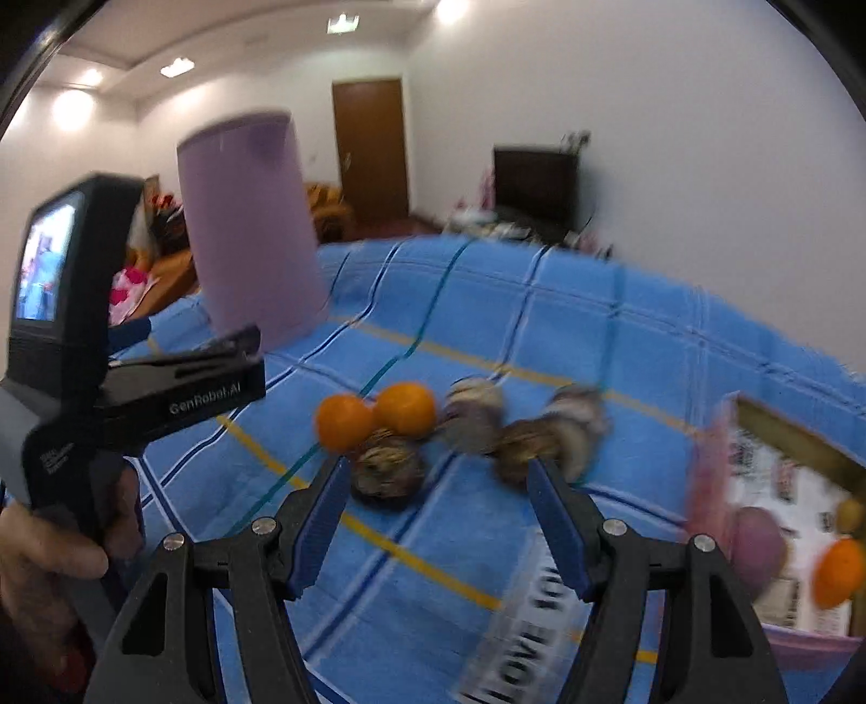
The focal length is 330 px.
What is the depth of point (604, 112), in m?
1.060
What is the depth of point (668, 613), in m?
0.052
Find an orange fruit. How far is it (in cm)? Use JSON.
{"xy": [344, 419], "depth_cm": 17.7}
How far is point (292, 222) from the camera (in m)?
0.263
